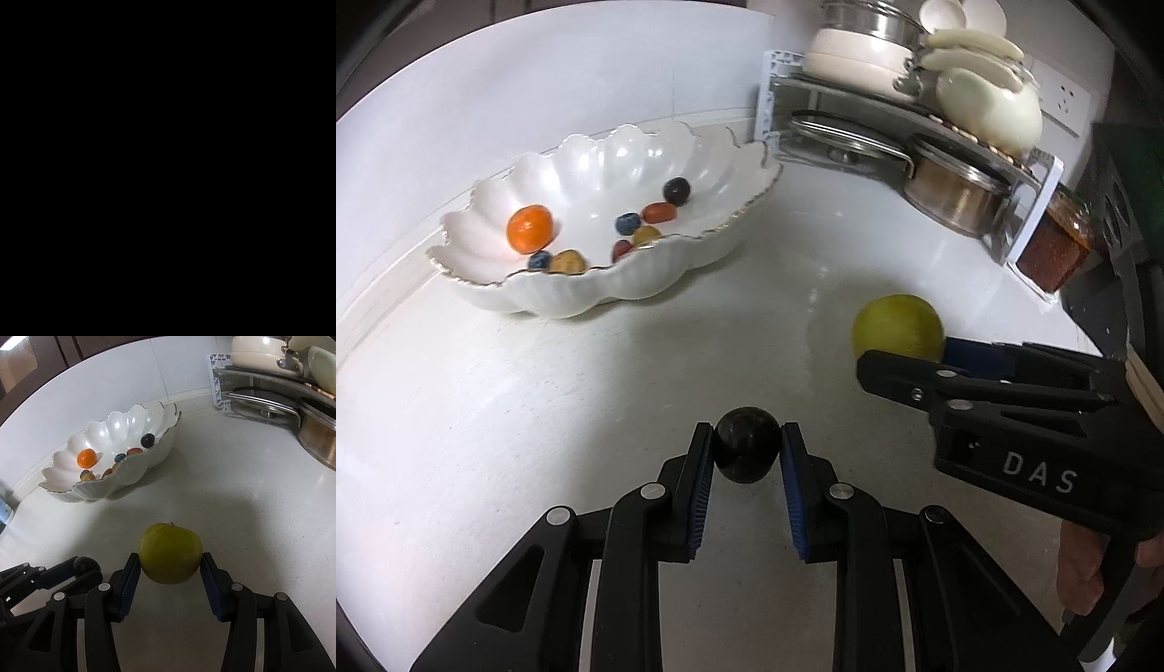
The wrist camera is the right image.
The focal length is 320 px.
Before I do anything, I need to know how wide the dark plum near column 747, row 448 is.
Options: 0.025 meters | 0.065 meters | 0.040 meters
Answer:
0.025 meters
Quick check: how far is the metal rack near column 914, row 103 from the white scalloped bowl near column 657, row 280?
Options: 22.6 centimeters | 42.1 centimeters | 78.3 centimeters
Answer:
42.1 centimeters
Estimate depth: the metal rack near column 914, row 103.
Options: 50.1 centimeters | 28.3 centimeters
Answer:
28.3 centimeters
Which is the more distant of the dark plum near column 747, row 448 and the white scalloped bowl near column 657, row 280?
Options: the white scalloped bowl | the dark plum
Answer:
the white scalloped bowl
